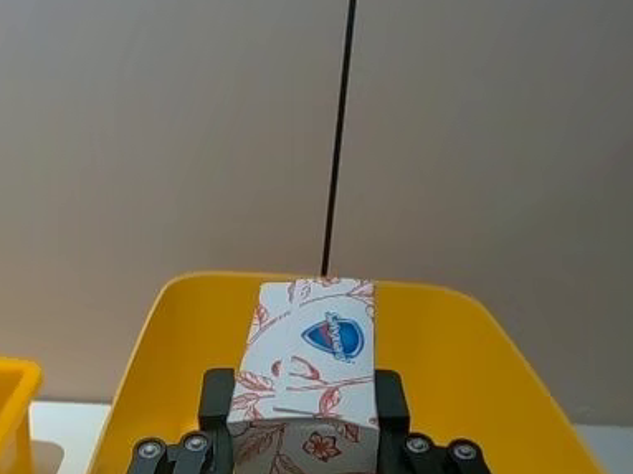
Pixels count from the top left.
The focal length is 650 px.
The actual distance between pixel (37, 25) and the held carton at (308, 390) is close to 32 cm.
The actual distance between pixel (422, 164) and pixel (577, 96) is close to 10 cm.
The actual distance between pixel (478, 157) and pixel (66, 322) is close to 30 cm.
